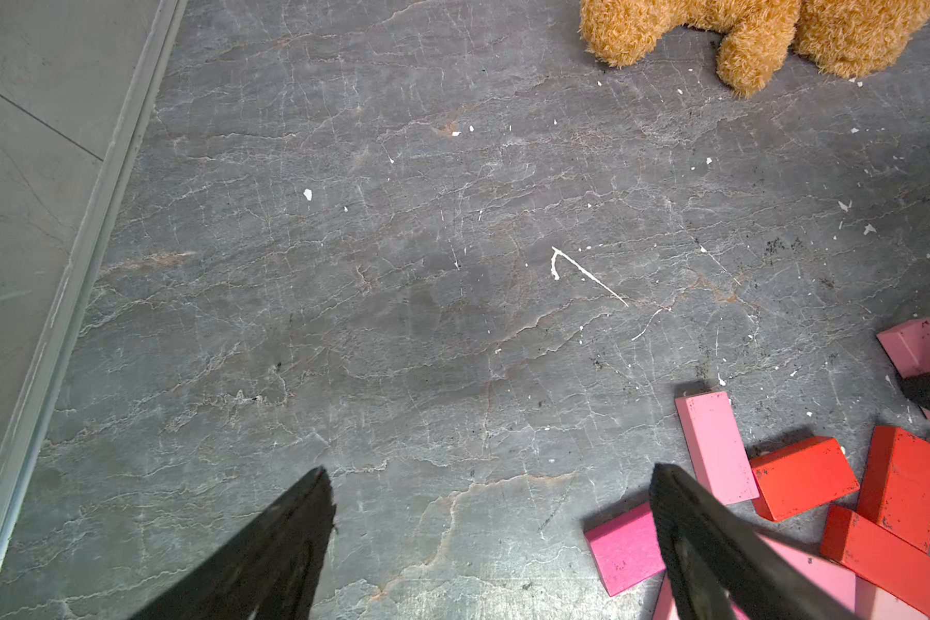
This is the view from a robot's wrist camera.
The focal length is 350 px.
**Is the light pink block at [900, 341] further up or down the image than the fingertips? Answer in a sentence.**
The light pink block at [900, 341] is further up in the image.

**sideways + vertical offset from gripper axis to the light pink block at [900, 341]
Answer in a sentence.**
You'd move 273 mm to the right and 43 mm down.

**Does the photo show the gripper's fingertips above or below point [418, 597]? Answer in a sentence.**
In the photo, the gripper's fingertips are above point [418, 597].

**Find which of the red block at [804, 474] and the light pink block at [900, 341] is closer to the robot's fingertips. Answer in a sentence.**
The red block is nearest.

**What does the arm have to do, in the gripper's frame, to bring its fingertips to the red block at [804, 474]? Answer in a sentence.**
Using the gripper's own axes, the move from the fingertips to the red block at [804, 474] is 187 mm to the right, 97 mm down and 79 mm forward.

